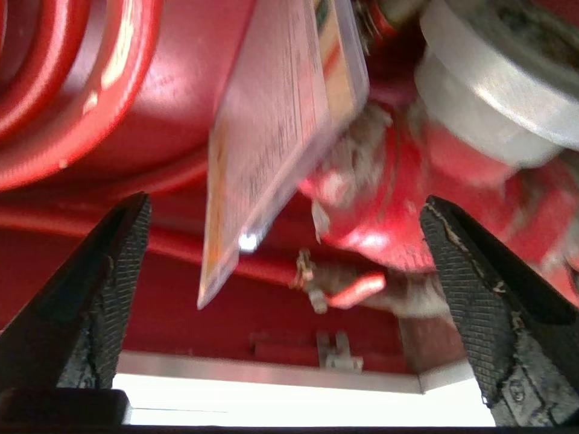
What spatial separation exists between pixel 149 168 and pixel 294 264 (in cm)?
15.8

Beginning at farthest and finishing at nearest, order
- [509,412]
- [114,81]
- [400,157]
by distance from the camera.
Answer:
[400,157]
[114,81]
[509,412]

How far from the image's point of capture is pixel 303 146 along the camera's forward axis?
0.420 ft

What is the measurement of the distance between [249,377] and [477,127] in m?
0.286

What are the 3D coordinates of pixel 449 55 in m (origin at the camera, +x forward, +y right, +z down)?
(0.166, 0.065, -0.066)

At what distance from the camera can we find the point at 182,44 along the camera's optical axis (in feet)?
0.825

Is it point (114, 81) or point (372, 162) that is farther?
point (372, 162)

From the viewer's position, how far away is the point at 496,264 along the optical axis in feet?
0.317

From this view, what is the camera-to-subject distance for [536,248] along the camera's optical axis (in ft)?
0.843

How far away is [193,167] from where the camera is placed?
0.316m

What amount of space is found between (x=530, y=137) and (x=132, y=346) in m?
0.320

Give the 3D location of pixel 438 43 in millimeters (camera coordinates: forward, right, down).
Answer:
(169, 62, -73)

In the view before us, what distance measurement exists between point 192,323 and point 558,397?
0.325 metres

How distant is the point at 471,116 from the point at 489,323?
0.371ft

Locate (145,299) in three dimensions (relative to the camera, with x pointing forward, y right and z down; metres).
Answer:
(0.346, -0.131, 0.075)

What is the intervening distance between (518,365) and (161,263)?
1.060 ft

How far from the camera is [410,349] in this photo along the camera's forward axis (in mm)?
435

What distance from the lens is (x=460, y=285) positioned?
0.354ft

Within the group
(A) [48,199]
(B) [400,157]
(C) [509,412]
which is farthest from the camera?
(A) [48,199]

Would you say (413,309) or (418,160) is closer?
(418,160)

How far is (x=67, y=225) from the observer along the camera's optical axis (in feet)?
1.017

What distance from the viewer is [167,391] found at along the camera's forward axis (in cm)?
34.3

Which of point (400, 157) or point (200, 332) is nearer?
point (400, 157)
